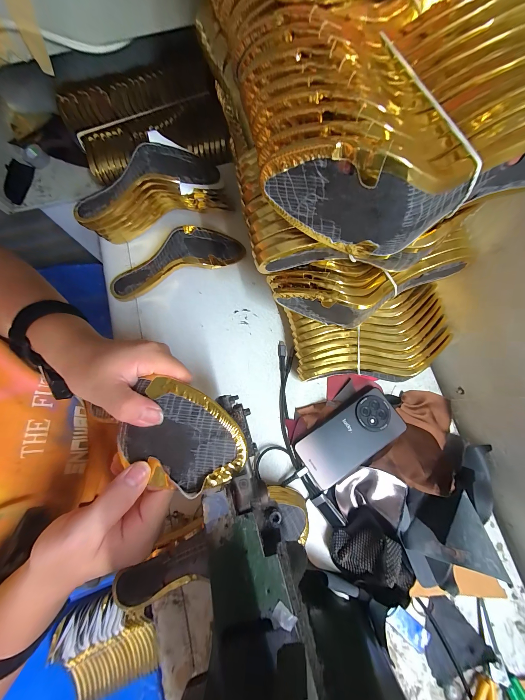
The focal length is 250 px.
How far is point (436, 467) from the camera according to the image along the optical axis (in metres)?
0.37

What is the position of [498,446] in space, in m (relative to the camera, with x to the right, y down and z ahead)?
(0.349, 0.143, 0.365)

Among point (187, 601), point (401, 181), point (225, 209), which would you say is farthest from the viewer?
point (225, 209)

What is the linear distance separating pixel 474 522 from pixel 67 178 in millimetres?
993

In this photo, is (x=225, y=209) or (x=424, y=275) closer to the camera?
(x=424, y=275)

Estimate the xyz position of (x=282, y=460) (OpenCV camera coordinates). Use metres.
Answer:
(0.032, 0.175, 0.393)

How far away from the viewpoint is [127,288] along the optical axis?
439 mm

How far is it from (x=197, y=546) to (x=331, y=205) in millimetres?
368

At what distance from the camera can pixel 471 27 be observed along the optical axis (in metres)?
0.19

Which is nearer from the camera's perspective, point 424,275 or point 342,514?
point 424,275

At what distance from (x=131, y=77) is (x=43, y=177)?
0.30 meters

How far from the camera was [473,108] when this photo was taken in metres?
0.18

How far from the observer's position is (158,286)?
1.495 feet

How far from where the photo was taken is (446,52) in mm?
189

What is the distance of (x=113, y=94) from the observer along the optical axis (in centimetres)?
50.8

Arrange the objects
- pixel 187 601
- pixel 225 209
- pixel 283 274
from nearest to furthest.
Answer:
pixel 283 274 → pixel 187 601 → pixel 225 209

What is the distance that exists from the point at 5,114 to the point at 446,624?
1.31 metres

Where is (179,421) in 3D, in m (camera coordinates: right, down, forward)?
(-0.073, 0.063, 0.216)

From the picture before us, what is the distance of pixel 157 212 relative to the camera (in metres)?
0.45

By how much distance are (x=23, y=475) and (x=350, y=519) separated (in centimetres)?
42.0

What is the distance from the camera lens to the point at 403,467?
0.37m

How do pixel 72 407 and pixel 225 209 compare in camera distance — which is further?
pixel 225 209

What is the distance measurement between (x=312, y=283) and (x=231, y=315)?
0.18m
